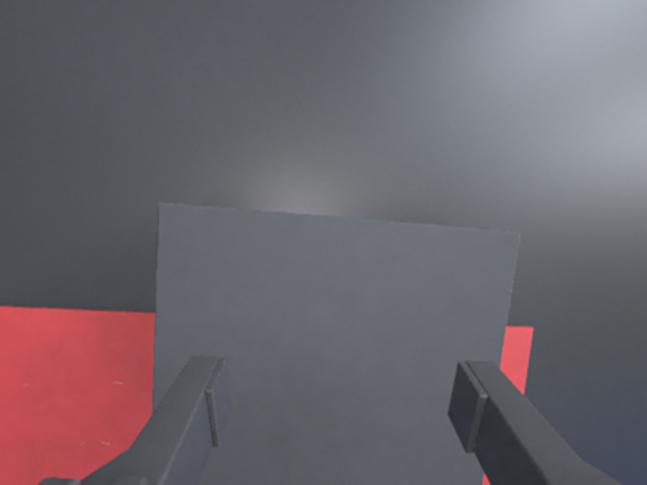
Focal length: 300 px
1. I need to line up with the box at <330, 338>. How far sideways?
left by 0.2cm
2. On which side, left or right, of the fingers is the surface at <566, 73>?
right
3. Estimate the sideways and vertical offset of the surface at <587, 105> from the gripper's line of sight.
right by 15.5cm, up by 9.7cm
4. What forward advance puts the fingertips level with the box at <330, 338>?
3.0cm
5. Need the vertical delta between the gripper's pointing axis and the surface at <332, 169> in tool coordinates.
up by 6.2cm
